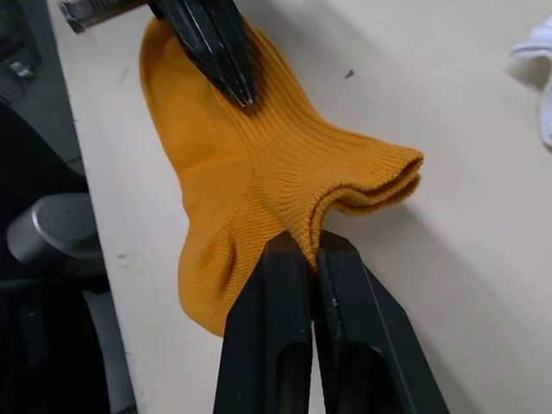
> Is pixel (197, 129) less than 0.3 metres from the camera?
Yes
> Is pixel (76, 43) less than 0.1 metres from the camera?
No
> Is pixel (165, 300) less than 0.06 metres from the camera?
No
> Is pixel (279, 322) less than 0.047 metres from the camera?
No
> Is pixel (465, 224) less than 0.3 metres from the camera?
Yes
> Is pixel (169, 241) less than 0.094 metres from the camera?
No
